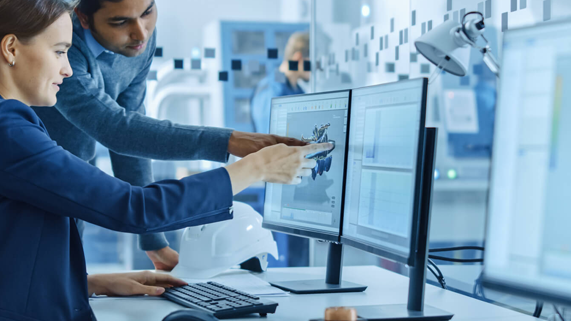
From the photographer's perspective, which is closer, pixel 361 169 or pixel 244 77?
pixel 361 169

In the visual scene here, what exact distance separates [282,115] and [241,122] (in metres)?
1.41

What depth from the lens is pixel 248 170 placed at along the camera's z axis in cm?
136

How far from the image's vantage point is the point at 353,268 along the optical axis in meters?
2.02

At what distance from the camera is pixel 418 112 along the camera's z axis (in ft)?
3.87

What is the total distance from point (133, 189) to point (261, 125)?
1895 mm

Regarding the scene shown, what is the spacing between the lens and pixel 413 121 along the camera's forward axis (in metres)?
1.20

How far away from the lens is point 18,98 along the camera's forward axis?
4.55 feet

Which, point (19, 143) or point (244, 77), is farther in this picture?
point (244, 77)

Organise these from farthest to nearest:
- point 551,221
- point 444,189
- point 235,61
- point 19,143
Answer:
point 235,61 → point 444,189 → point 19,143 → point 551,221

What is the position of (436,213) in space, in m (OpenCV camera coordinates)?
(0.47, 0.16, 2.14)

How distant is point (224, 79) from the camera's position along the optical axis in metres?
3.10

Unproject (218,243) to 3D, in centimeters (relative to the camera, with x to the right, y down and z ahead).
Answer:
(-17, 21, 176)

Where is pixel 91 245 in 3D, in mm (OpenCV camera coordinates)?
(-857, 373, 3113)

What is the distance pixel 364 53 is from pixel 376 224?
148 centimetres

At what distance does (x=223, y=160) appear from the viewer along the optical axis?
1.61m

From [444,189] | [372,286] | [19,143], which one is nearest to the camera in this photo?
[19,143]

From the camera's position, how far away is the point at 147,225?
4.11 ft

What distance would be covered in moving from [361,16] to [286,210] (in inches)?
51.6

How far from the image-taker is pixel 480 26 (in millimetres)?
1327

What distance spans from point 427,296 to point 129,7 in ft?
3.59

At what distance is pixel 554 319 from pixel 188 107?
2.21 m
